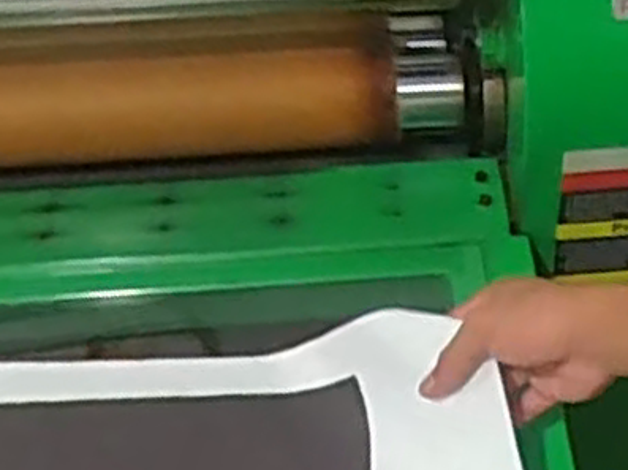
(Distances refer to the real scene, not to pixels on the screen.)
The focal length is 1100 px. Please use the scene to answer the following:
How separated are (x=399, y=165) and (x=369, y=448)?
310 millimetres

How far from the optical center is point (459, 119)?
3.208 feet

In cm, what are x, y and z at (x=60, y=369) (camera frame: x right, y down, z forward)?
(-18.8, 10.0, 86.9)

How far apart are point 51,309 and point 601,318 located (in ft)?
1.581

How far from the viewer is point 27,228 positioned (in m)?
0.967

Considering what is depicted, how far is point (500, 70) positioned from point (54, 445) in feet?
1.530

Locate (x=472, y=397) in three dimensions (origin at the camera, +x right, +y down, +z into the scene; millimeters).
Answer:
(105, 108, 726)

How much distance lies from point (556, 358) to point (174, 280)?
37.2 cm

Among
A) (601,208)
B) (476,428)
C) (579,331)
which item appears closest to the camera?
(579,331)

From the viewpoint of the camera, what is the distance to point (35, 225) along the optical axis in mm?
967

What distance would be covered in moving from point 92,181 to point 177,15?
0.163 m

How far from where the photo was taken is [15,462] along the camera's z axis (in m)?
0.823

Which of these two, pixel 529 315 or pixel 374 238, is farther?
pixel 374 238

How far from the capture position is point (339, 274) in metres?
0.919

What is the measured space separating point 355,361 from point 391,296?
0.447 ft

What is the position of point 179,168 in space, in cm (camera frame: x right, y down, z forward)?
(-11.6, -5.9, 98.5)

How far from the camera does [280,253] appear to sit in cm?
92.3

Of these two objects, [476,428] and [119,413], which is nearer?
[476,428]

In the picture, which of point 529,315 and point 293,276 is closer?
point 529,315

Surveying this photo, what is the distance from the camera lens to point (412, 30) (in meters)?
1.195

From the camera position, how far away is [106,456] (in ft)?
2.685

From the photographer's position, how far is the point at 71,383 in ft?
2.828

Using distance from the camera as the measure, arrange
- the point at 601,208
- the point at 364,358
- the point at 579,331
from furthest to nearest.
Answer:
the point at 601,208
the point at 364,358
the point at 579,331
